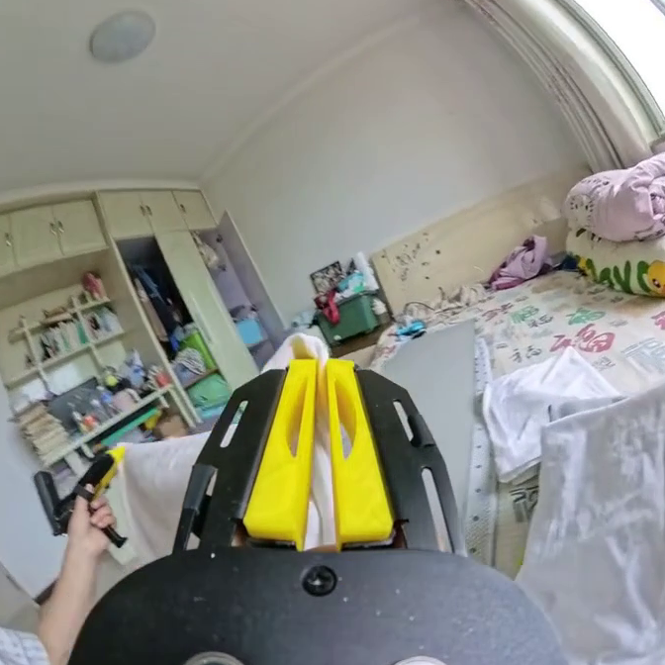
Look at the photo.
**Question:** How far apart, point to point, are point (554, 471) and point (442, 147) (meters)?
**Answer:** 2.53 m

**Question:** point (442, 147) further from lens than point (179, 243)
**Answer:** no

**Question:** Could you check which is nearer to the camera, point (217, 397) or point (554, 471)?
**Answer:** point (554, 471)

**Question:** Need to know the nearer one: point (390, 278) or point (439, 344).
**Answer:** point (439, 344)

